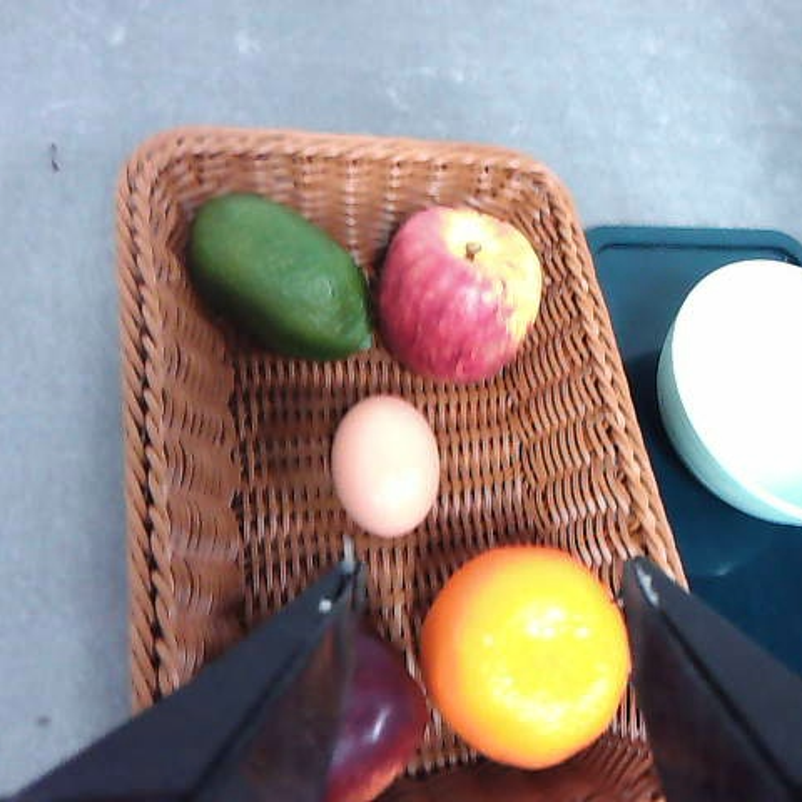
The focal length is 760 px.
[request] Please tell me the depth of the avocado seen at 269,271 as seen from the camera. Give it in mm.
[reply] Estimated at 300 millimeters.
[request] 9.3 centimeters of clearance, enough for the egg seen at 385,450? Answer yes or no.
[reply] Yes.
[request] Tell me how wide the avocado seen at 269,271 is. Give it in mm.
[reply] Best guess: 51 millimeters.
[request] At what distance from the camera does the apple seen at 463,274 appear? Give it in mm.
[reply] That's 304 millimeters.
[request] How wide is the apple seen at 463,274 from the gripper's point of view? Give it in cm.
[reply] Somewhere near 6.8 centimeters.
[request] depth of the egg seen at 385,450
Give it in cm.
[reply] About 29.9 centimeters.
